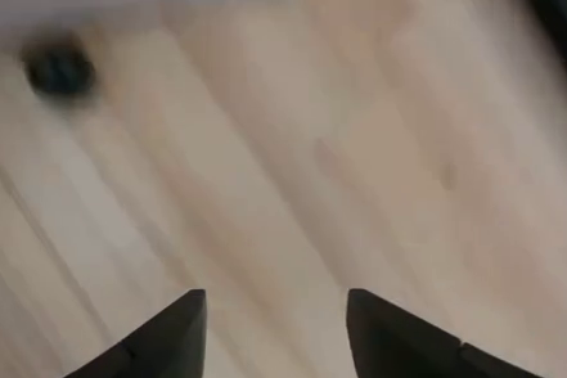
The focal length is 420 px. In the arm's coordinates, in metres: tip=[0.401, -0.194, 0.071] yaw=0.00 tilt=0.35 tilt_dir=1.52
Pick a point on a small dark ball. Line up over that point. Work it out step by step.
Small dark ball: at (59, 68)
Spot straight below the gripper: (267, 276)
Gap right in the image ≈ -0.080 m
Gap up in the image ≈ 0.081 m
Image right, in the arm's axes = (cos(yaw), sin(yaw)) = (cos(0.00), sin(0.00)) = (1.000, 0.000)
Image up, in the arm's axes = (-sin(yaw), cos(yaw)) = (0.000, 1.000)
Move = gap right · image right + gap up · image up = -0.080 · (1.000, 0.000) + 0.081 · (0.000, 1.000) = (-0.080, 0.081) m
Goal = tip + move = (0.401, -0.194) + (-0.080, 0.081) = (0.321, -0.113) m
Distance to move = √((-0.080)² + 0.081²) = 0.114 m
Lined up already (within 0.02 m)? 0.114 ≥ 0.02, so no
